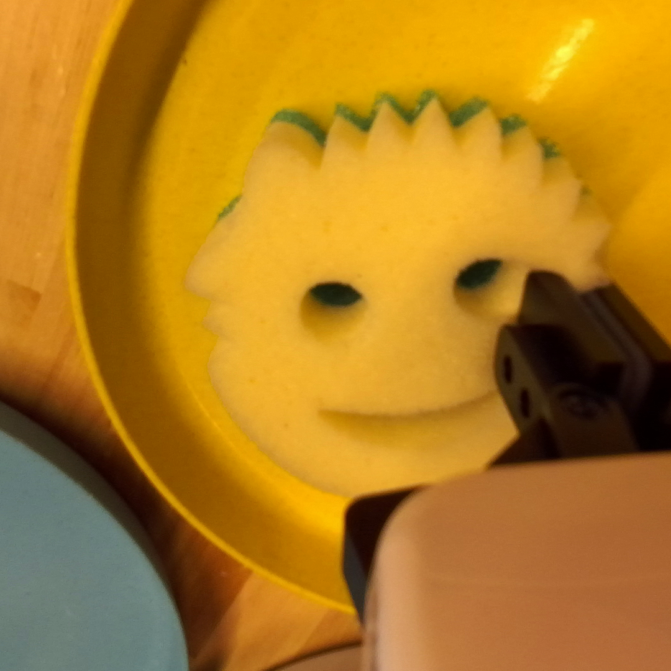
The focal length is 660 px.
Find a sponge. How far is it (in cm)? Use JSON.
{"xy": [385, 233], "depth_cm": 14.7}
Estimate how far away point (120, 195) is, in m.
0.171
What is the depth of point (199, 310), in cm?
19.4
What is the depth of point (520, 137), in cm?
14.0
